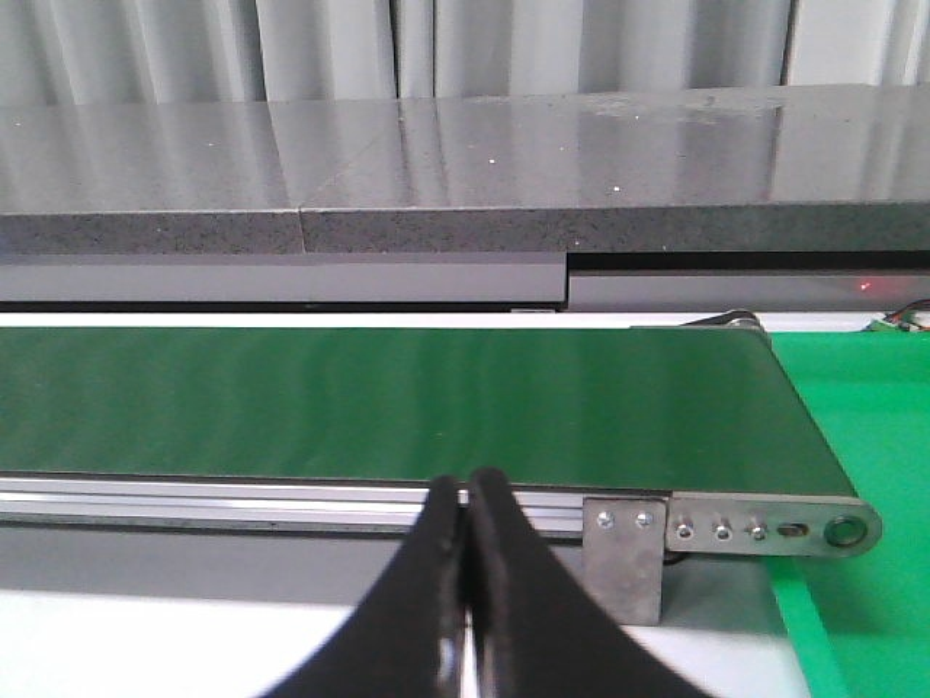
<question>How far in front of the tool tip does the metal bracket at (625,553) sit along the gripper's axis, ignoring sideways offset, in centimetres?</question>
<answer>14.7 centimetres from the fingertips.</answer>
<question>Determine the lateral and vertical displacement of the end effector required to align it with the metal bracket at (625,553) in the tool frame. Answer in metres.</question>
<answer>The alignment correction needed for the metal bracket at (625,553) in the gripper's own frame is 0.066 metres to the right and 0.119 metres down.</answer>
